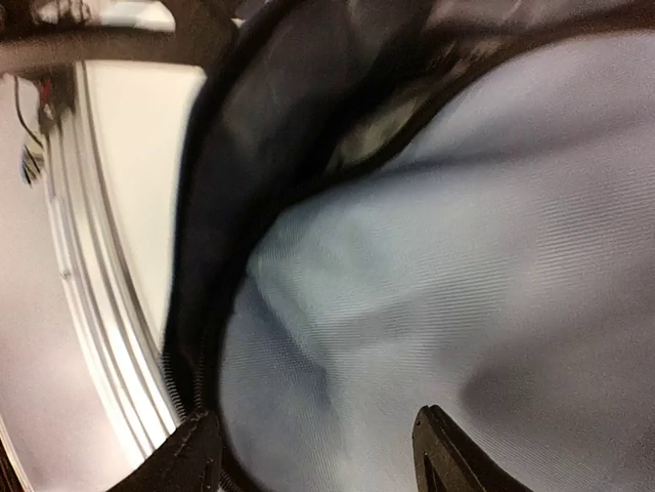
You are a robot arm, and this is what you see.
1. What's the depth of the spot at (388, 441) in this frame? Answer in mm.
~127 mm
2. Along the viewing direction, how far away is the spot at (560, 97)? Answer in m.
~0.115 m
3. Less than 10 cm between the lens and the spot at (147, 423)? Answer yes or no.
no
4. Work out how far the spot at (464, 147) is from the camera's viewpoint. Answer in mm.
~138 mm
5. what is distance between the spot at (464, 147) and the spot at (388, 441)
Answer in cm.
~12.6 cm
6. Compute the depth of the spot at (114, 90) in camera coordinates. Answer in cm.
~29.6 cm
